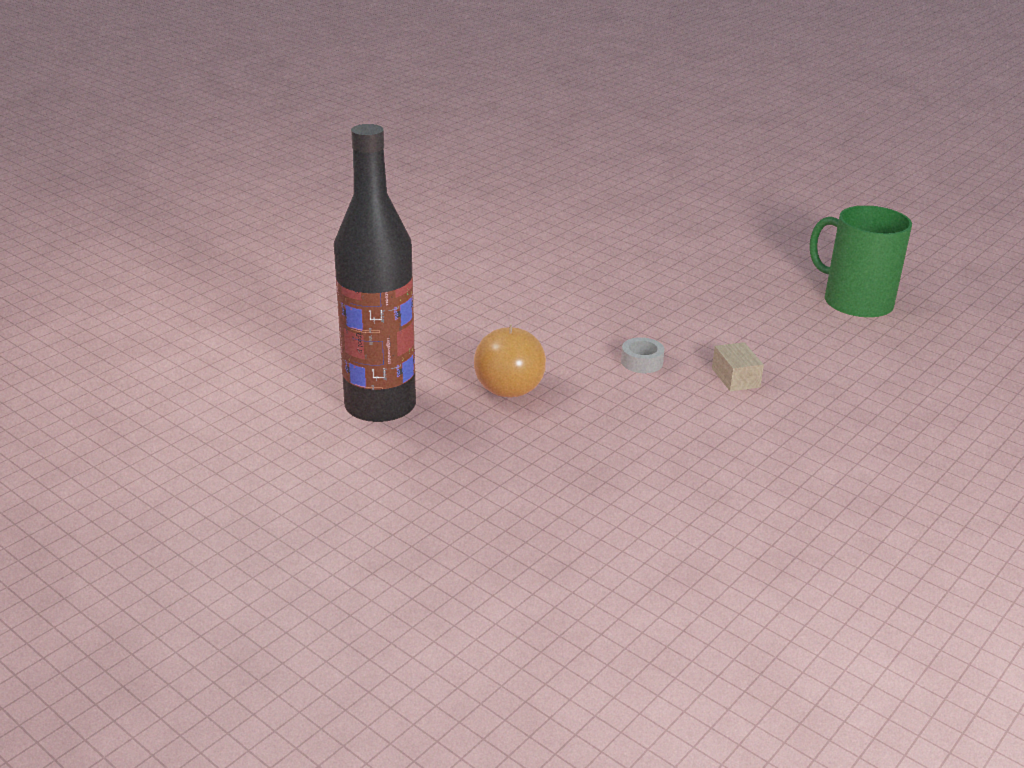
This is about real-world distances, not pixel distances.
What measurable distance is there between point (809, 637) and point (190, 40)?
6.225 ft

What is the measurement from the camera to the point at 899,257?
1.389 meters

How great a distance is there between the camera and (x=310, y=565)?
1.017m

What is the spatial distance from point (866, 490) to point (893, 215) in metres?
0.447

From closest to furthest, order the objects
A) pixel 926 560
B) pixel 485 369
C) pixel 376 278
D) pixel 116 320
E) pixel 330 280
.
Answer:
pixel 926 560 < pixel 376 278 < pixel 485 369 < pixel 116 320 < pixel 330 280

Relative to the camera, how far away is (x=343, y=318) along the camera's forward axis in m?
1.159

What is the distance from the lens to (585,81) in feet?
7.178

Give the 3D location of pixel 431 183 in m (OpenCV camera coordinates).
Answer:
(-0.121, -0.301, 1.753)

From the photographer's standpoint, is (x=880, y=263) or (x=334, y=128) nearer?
(x=880, y=263)

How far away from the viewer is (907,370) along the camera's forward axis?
4.323 ft

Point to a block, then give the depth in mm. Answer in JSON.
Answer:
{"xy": [737, 366], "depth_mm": 1260}

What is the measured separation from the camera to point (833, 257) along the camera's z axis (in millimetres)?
1426

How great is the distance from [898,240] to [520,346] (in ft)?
1.610

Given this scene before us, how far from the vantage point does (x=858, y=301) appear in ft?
4.638

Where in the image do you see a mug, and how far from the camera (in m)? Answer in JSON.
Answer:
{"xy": [864, 259], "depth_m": 1.385}

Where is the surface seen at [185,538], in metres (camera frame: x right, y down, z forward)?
(-0.292, 0.138, 1.044)

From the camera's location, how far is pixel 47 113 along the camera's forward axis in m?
1.979

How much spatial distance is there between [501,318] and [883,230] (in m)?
0.486

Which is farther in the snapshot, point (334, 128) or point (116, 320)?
point (334, 128)
